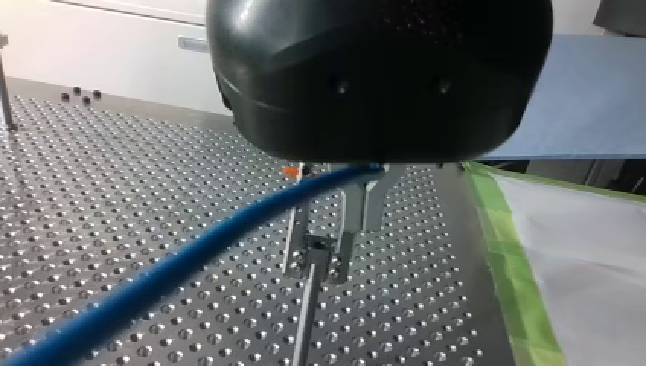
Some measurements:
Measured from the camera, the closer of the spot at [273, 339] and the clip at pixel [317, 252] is the clip at pixel [317, 252].
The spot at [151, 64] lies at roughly 111.6 centimeters from the camera.
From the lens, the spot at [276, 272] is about 39.0 centimeters away.
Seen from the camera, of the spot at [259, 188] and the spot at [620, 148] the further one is the spot at [620, 148].
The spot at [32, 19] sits 109.0 centimeters from the camera.
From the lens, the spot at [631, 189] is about 109.1 centimeters away.
